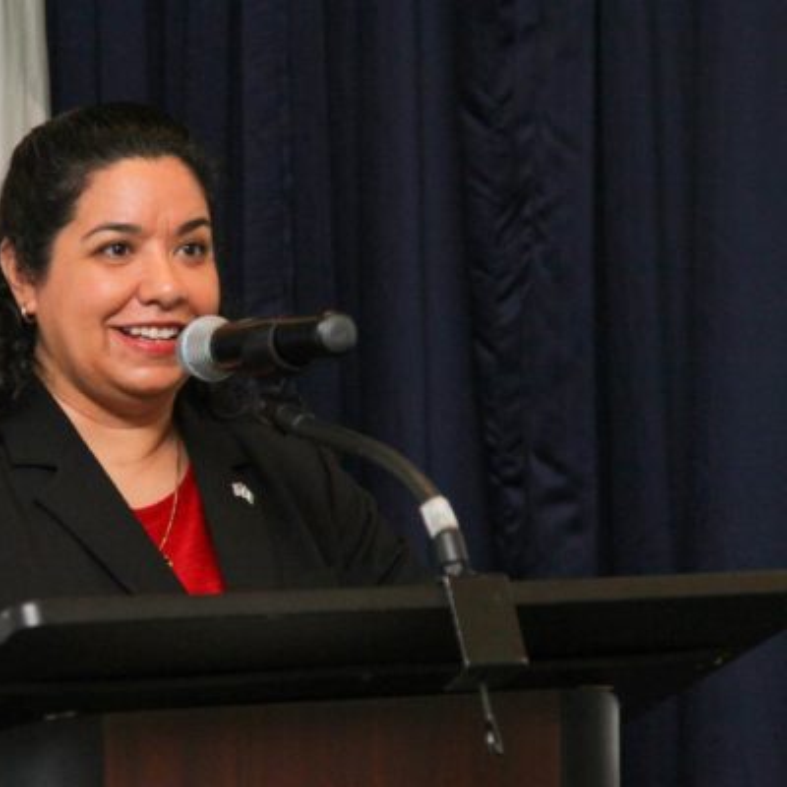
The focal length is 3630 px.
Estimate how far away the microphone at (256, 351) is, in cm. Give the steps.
Opposite edges: (178, 351), (357, 344)
True span parallel to the image plane ~ 14.7 cm
Apparent span = sqrt((357 - 178)**2 + (351 - 344)**2) = 179 px
Distance = focal length * true span / apparent span = 3630 * 14.7 / 179 = 298.1 cm
